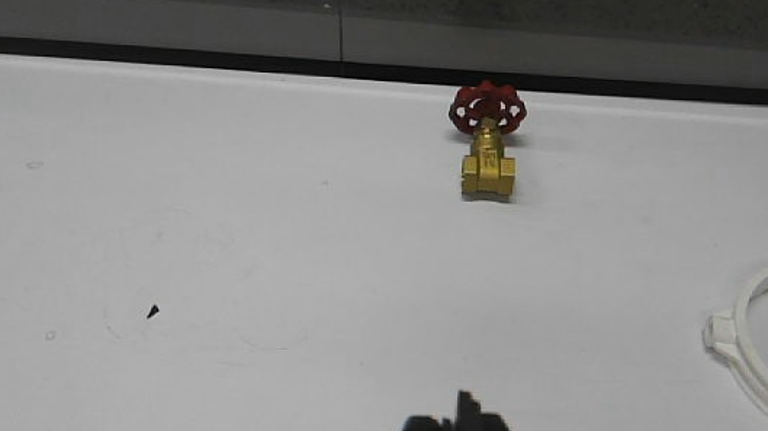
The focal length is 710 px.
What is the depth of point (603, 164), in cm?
50.1
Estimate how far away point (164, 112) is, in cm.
49.9
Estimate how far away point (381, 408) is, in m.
0.369
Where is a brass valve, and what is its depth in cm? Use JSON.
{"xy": [487, 112], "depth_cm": 48.6}
